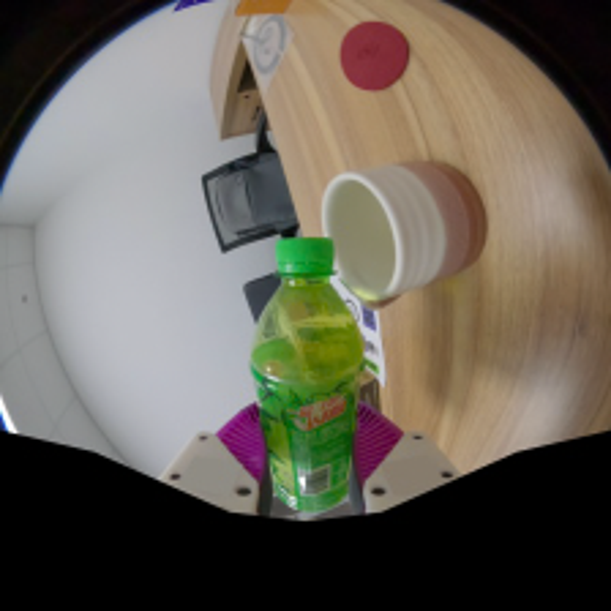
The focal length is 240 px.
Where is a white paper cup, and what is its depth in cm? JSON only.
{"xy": [396, 230], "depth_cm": 9.3}
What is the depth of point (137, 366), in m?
1.343
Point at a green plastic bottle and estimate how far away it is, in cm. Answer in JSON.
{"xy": [306, 358], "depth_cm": 9.1}
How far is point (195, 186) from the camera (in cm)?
126.7
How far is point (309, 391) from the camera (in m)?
0.090
